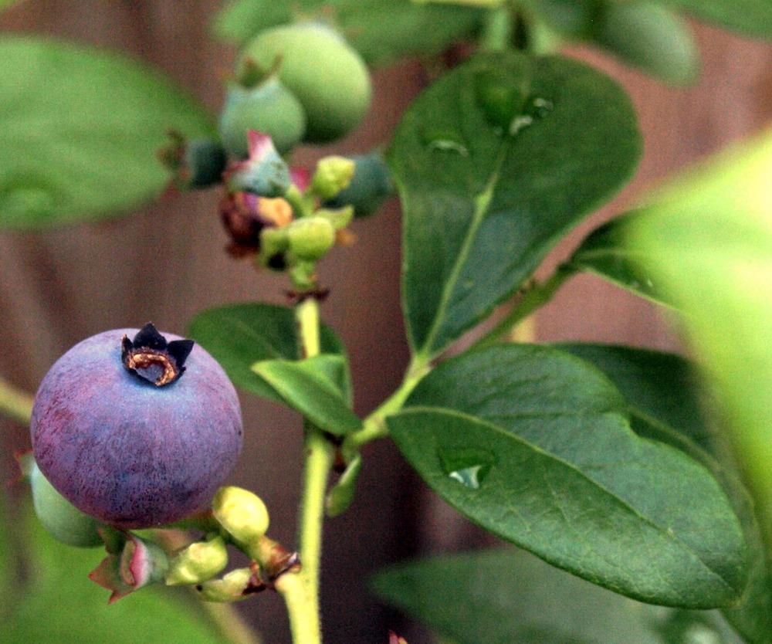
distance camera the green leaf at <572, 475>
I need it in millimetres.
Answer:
105mm
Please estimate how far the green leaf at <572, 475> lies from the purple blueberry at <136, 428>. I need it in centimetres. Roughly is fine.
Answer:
3cm
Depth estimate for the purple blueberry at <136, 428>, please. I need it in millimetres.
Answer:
90mm
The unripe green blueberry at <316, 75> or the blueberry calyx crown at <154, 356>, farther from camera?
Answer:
The unripe green blueberry
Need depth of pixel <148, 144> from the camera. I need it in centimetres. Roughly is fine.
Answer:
17cm
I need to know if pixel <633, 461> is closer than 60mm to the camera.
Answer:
No
